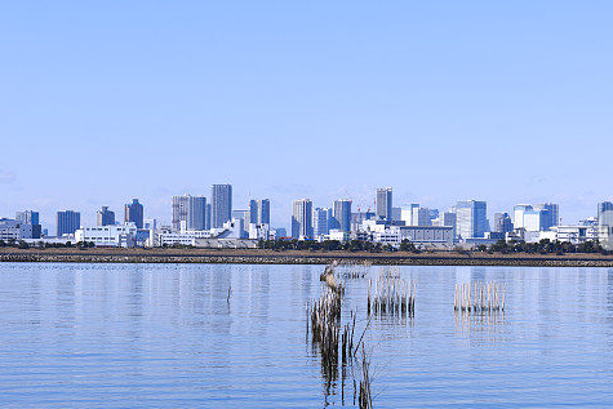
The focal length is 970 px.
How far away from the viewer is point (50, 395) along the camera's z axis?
3056 centimetres

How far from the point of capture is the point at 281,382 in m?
34.0

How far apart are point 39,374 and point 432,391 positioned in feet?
46.3

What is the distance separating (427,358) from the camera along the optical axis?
41033 mm

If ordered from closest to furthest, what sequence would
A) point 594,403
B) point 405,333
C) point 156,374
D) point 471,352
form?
point 594,403
point 156,374
point 471,352
point 405,333

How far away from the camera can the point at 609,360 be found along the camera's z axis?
40292 mm

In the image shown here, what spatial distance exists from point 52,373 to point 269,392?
8829 mm

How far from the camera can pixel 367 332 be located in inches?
2086

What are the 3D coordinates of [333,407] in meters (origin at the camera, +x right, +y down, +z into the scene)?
(0.83, 6.22, 29.57)

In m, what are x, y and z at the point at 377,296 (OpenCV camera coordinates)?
(5.09, 6.59, 69.17)

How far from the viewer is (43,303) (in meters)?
72.3

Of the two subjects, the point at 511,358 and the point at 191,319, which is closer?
the point at 511,358

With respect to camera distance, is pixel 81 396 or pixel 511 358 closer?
pixel 81 396

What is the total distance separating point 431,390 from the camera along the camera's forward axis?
3184 cm

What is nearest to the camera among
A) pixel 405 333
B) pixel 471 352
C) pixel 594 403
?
pixel 594 403

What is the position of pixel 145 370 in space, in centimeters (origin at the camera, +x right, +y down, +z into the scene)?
(-599, 621, 3637)

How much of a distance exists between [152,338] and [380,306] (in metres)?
24.4

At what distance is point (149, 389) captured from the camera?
32.0 meters

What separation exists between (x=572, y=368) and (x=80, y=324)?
29.5m

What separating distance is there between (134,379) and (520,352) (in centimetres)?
1801

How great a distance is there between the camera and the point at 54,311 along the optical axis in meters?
64.9

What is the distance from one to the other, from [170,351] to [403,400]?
16.0 metres
